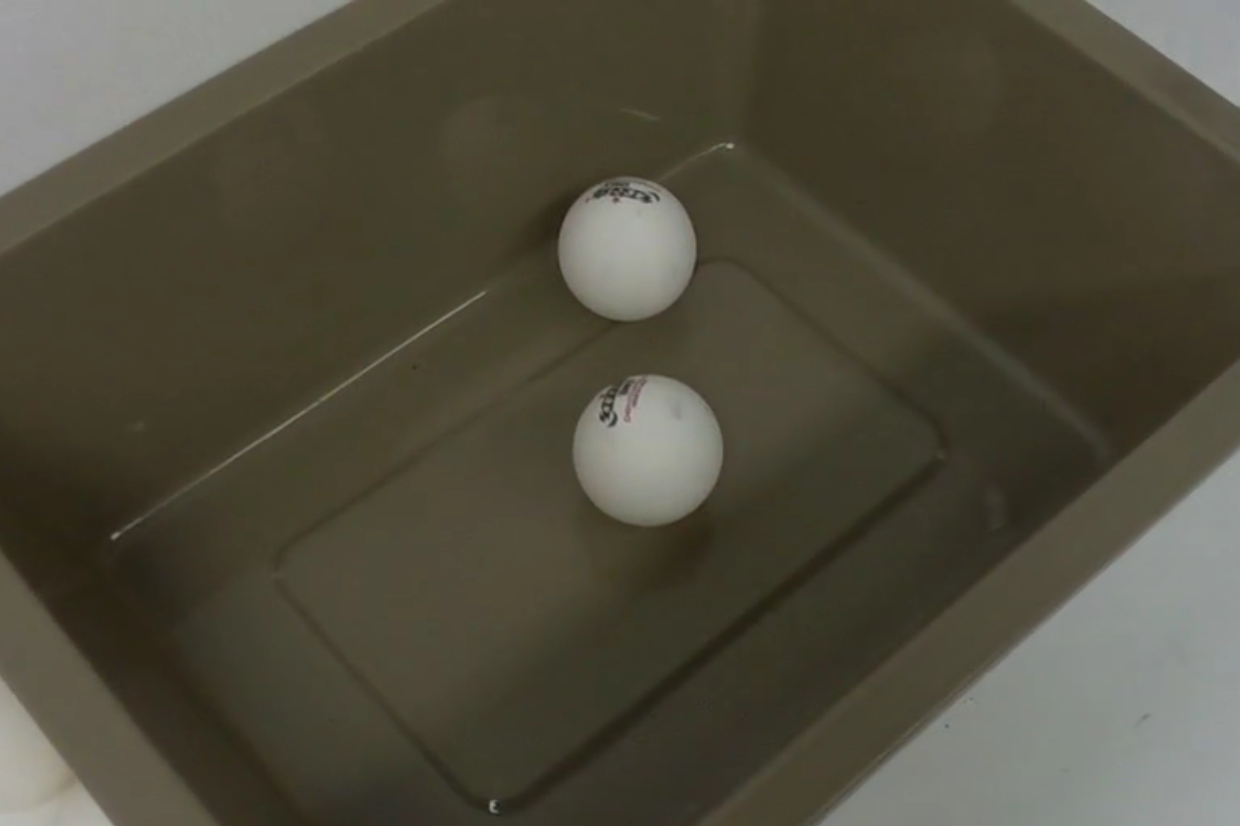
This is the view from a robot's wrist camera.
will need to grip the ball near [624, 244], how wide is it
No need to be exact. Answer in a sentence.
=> To grasp the ball near [624, 244], the gripper must open about 38 millimetres.
